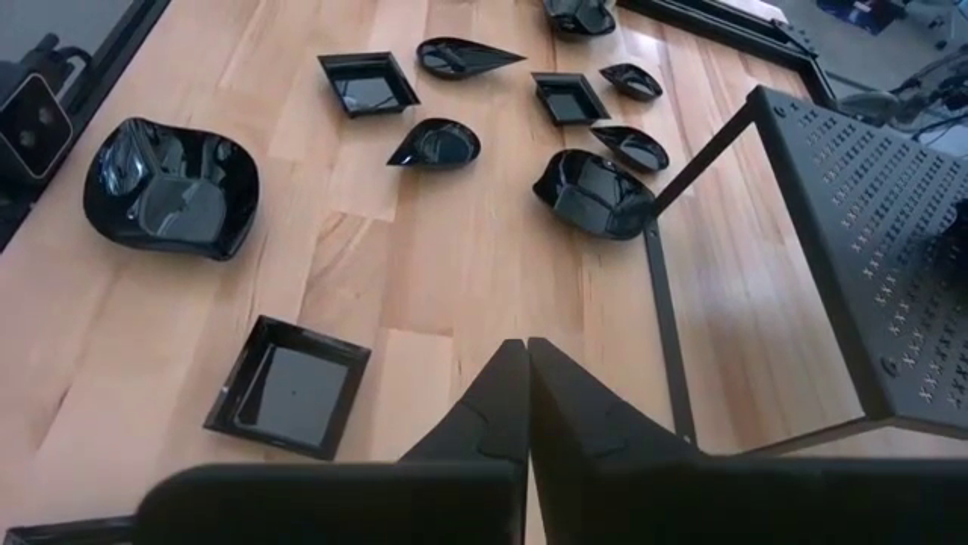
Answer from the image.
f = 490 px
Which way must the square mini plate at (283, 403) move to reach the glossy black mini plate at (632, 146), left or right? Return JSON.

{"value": "right"}

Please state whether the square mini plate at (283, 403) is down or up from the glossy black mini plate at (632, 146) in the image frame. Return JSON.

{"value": "down"}

